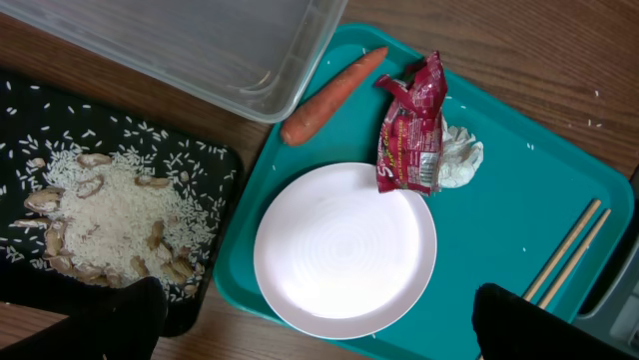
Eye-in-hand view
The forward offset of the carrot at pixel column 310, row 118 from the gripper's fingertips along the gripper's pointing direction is 216 millimeters.
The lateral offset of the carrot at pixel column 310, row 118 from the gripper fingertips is 9 millimeters left.
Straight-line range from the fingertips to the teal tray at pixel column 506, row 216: 348 millimeters.
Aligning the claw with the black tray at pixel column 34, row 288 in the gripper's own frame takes 267 millimeters left and 151 millimeters down.
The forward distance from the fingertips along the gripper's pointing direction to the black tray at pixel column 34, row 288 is 154 millimeters.
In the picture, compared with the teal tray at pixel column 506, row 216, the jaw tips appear lower.
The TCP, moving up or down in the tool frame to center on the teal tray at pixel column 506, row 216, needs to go 127 millimeters down.
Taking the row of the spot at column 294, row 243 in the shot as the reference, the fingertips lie below it.
